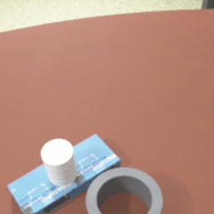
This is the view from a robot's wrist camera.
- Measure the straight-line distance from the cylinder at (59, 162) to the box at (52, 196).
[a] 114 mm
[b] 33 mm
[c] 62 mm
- [c] 62 mm
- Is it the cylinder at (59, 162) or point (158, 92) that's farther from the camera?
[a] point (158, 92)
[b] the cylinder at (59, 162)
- [a] point (158, 92)
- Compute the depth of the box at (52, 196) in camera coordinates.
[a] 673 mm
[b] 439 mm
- [b] 439 mm
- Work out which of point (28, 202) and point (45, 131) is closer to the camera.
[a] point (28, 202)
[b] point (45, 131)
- [a] point (28, 202)
